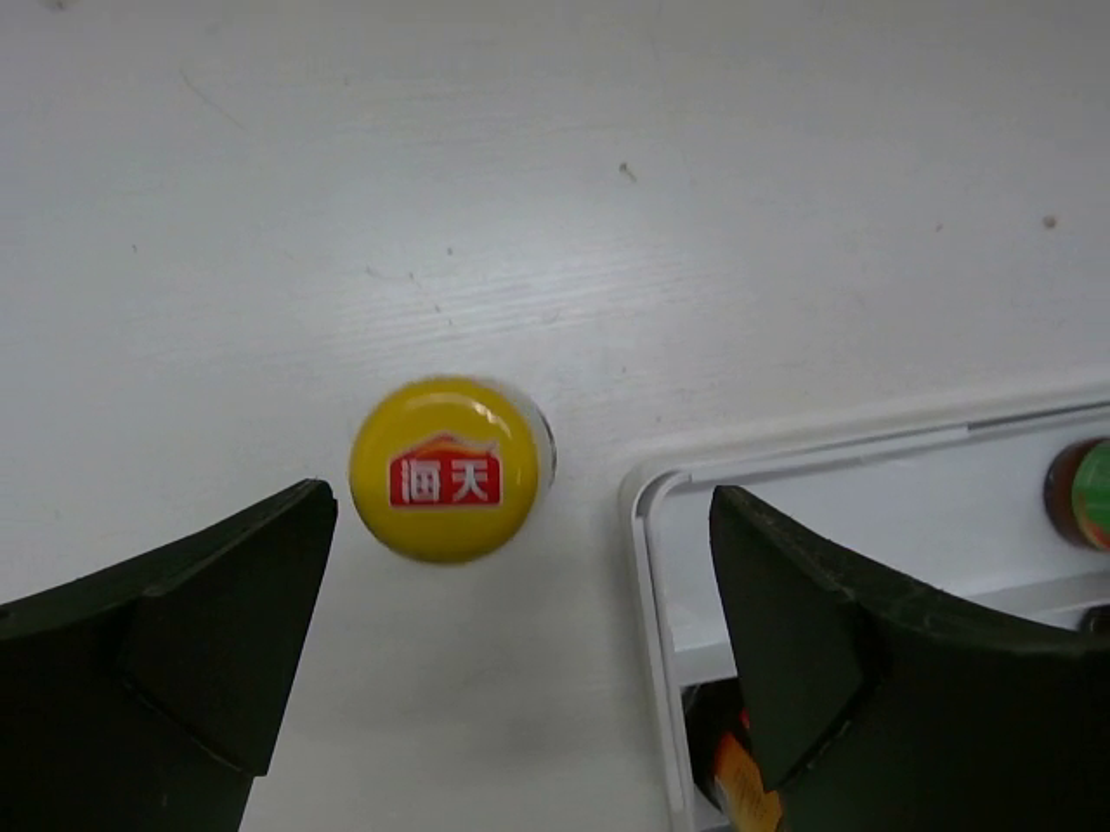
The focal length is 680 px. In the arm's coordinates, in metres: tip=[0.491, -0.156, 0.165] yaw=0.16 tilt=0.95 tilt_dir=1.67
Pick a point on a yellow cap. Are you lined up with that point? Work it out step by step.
Yellow cap: pixel (444, 458)
Going straight down, the gripper lands at: (517, 499)
Offset right in the picture ≈ -0.014 m
Offset up in the picture ≈ 0.008 m
Picture right, in the arm's axes = (cos(yaw), sin(yaw)) = (cos(0.16), sin(0.16)) = (0.987, 0.159)
Picture up, in the arm's axes = (-sin(yaw), cos(yaw)) = (-0.159, 0.987)
Move = offset right × picture right + offset up × picture up = -0.014 × (0.987, 0.159) + 0.008 × (-0.159, 0.987) = (-0.015, 0.006) m
Target = tip + move = (0.491, -0.156) + (-0.015, 0.006) = (0.476, -0.150) m
Distance to move = √((-0.015)² + 0.006²) = 0.016 m
Lined up (within 0.02 m)? 0.016 < 0.02, so yes
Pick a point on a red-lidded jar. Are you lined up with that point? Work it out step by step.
Red-lidded jar: pixel (1077, 484)
Going straight down, the gripper lands at: (517, 499)
Offset right in the picture ≈ 0.251 m
Offset up in the picture ≈ -0.001 m
Picture right, in the arm's axes = (cos(yaw), sin(yaw)) = (cos(0.16), sin(0.16)) = (0.987, 0.159)
Picture up, in the arm's axes = (-sin(yaw), cos(yaw)) = (-0.159, 0.987)
Move = offset right × picture right + offset up × picture up = 0.251 × (0.987, 0.159) + (-0.001) × (-0.159, 0.987) = (0.248, 0.039) m
Target = tip + move = (0.491, -0.156) + (0.248, 0.039) = (0.739, -0.117) m
Distance to move = √(0.248² + 0.039²) = 0.251 m
Lined up (within 0.02 m)? 0.251 ≥ 0.02, so no
